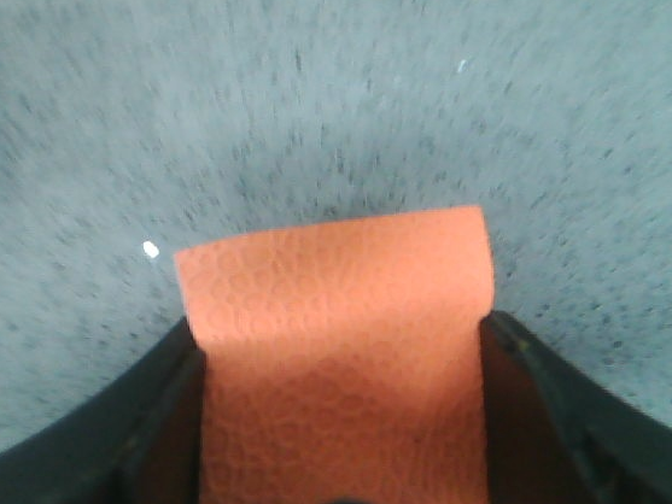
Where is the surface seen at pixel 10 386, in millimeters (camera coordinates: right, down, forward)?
(-106, 44, 200)

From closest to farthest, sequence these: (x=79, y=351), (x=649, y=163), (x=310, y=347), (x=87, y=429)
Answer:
(x=87, y=429)
(x=310, y=347)
(x=79, y=351)
(x=649, y=163)

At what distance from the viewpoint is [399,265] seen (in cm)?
11.3

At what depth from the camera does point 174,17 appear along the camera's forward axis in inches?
8.99

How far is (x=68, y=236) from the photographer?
21.0cm

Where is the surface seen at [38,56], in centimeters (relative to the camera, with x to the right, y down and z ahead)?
(-11.2, -7.4, 22.3)

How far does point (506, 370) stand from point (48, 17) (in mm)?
217

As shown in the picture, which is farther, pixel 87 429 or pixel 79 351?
pixel 79 351

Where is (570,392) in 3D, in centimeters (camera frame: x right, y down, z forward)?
(3.4, 2.0, 8.7)

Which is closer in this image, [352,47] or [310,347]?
[310,347]

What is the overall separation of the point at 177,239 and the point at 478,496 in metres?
0.139

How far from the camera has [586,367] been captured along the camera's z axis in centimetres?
20.8

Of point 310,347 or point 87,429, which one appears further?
point 310,347

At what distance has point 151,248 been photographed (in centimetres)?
21.0

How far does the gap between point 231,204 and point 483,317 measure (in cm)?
12.5

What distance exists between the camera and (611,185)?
221 mm

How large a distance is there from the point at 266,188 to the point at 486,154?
0.277ft

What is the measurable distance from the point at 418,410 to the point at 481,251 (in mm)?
32

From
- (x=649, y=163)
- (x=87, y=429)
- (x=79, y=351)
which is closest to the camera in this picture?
(x=87, y=429)

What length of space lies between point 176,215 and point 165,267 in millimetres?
19

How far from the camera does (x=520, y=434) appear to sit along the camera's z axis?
0.096 m

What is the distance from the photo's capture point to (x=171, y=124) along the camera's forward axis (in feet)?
0.722

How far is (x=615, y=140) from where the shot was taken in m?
0.225
